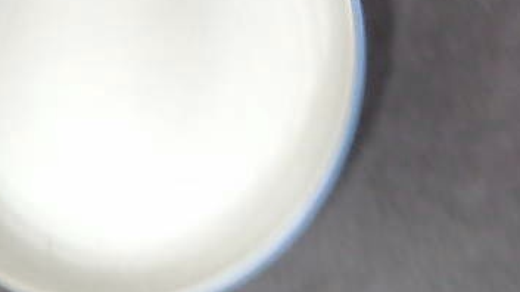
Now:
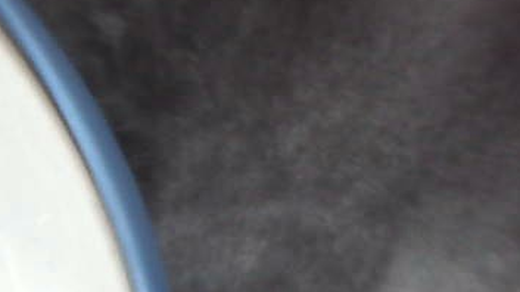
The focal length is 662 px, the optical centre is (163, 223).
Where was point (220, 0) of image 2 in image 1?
out of view
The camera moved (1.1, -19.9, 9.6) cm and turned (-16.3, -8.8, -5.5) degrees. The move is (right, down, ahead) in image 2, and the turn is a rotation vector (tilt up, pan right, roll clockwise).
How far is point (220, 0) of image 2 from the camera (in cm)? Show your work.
In image 1: out of view, so can't triangulate
Estimated depth ~ 15.3 cm
